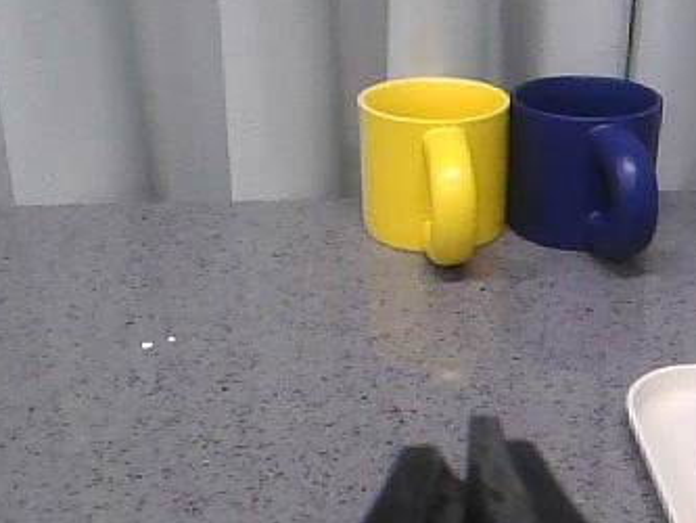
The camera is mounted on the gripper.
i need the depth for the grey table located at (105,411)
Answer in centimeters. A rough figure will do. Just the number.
47
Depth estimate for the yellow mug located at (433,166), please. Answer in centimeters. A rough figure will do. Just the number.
55
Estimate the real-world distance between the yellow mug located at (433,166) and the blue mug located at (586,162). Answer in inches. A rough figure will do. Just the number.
3
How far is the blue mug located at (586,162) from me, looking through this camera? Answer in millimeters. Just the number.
564
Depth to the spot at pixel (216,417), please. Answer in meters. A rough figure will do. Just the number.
0.46
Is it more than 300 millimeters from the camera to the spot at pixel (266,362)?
yes
